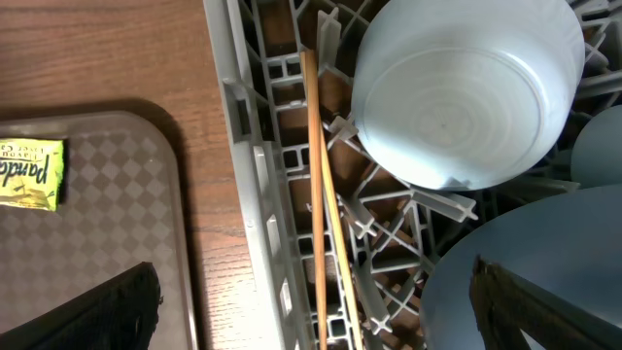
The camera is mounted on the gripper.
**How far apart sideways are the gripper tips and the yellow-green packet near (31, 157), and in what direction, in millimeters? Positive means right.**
-221

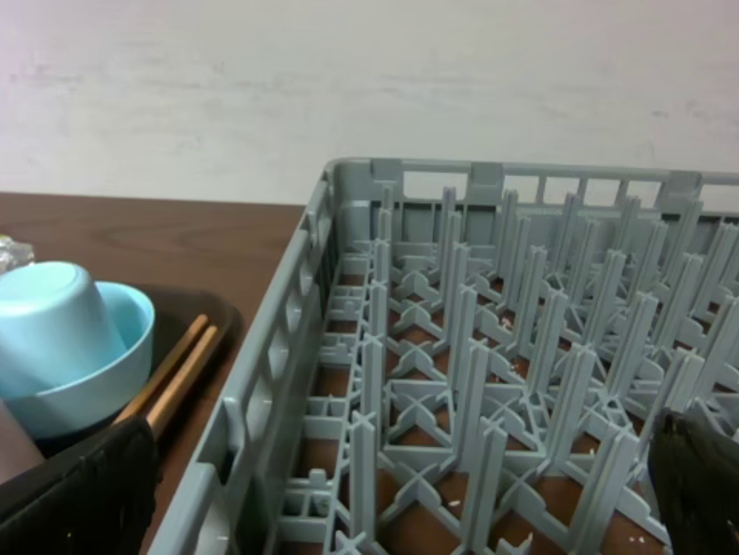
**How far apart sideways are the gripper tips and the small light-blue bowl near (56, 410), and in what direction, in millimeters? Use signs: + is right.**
-192

